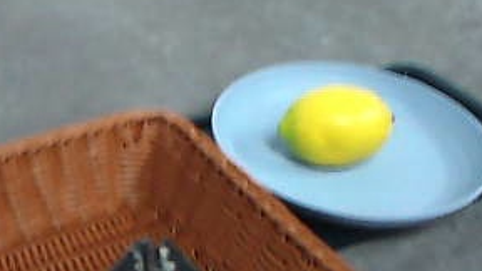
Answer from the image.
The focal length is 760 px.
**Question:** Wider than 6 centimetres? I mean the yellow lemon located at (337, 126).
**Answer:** yes

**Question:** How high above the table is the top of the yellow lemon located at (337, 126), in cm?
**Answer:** 5.8

